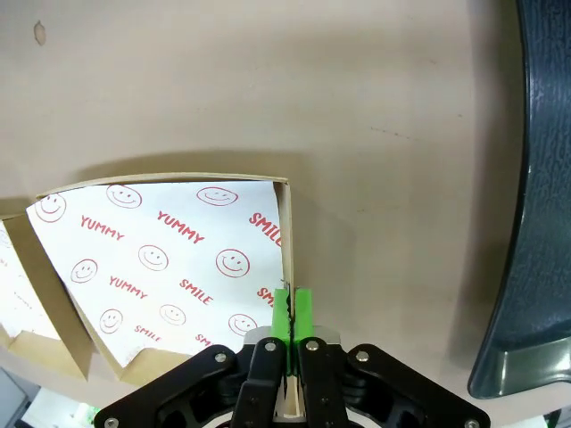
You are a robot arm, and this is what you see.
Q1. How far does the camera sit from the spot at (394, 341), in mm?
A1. Approx. 173 millimeters

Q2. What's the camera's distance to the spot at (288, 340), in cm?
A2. Approx. 11.1 centimeters

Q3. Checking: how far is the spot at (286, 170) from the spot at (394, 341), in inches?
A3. Approx. 4.6 inches

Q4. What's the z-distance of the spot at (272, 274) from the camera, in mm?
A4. Approx. 148 millimeters

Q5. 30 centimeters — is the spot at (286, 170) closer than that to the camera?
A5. Yes

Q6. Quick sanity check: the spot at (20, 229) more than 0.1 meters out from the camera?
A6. Yes

